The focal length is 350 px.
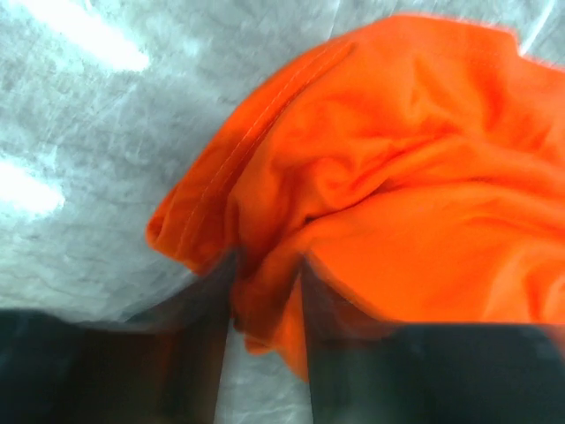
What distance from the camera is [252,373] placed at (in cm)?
19.5

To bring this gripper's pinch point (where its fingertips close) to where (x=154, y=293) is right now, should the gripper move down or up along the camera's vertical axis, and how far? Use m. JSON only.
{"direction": "down", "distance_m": 0.019}

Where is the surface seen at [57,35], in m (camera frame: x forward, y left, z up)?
(0.118, 0.077, 0.061)

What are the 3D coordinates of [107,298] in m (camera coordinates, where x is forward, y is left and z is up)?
(0.150, 0.076, -0.037)

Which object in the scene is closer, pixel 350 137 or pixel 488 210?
pixel 350 137

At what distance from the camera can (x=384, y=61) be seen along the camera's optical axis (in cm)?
15.8

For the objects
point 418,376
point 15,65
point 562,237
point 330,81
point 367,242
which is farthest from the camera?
point 562,237

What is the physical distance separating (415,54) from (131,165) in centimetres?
14.1

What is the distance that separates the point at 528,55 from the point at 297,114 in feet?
0.54

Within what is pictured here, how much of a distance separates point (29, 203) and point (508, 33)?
251mm

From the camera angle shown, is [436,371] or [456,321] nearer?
[436,371]

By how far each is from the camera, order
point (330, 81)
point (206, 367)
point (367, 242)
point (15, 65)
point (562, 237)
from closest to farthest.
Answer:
point (206, 367) → point (15, 65) → point (330, 81) → point (367, 242) → point (562, 237)

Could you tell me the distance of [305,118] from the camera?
0.16 meters

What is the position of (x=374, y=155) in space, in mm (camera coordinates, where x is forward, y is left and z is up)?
(173, -47, 29)

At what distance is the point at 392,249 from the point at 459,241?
48 mm

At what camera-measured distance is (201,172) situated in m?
0.15

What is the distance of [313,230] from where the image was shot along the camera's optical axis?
0.16 meters

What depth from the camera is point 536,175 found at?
20.4 centimetres

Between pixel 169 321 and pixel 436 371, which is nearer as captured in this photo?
pixel 436 371

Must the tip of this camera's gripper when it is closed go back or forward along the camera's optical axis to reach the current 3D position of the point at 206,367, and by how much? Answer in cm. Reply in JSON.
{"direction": "back", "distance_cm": 7.7}

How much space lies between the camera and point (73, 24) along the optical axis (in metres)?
0.12

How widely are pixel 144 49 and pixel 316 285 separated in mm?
107

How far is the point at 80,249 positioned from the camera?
14.0 centimetres

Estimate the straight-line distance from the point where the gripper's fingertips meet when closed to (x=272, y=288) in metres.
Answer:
0.01

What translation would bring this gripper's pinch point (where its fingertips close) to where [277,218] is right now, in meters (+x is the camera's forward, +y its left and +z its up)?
(0.008, -0.004, 0.016)

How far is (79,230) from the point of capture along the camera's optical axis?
0.452ft
